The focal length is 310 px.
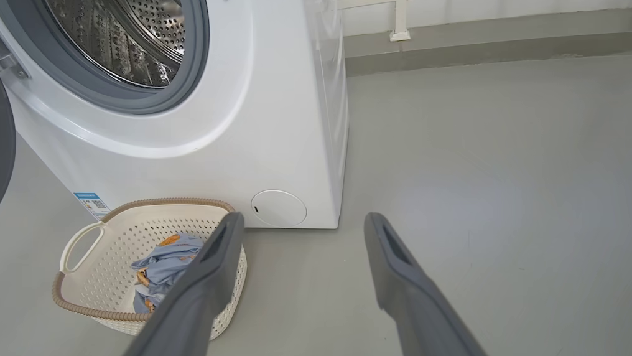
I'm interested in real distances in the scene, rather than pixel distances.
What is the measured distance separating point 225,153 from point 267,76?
153 mm

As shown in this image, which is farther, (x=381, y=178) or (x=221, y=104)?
(x=381, y=178)

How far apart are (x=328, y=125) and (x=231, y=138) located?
14.8 cm

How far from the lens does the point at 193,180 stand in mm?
529

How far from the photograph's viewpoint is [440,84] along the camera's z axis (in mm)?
948

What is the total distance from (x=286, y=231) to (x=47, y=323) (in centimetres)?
48.4

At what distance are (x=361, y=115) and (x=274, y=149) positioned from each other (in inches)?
19.27

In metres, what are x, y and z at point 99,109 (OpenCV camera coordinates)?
(-0.350, -0.111, 0.469)

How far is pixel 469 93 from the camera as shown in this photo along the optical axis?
884 mm

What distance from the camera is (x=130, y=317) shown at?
36.8 centimetres

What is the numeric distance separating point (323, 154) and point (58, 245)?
27.28 inches

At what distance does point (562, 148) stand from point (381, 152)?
1.206 ft

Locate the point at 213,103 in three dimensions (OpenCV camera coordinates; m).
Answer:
(-0.150, -0.108, 0.440)

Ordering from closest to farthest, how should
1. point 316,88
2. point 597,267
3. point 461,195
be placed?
1. point 316,88
2. point 597,267
3. point 461,195

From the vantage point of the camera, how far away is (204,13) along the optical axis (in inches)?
14.14

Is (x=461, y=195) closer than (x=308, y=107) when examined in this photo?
No

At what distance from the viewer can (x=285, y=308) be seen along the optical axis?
19.47 inches

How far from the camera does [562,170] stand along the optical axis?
0.621 metres

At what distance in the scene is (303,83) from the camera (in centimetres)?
38.5

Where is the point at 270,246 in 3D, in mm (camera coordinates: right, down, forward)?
(-86, 132, 589)

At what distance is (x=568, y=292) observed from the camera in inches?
17.81

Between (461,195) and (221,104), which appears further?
(461,195)

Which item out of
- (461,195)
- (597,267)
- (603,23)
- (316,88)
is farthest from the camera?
(603,23)
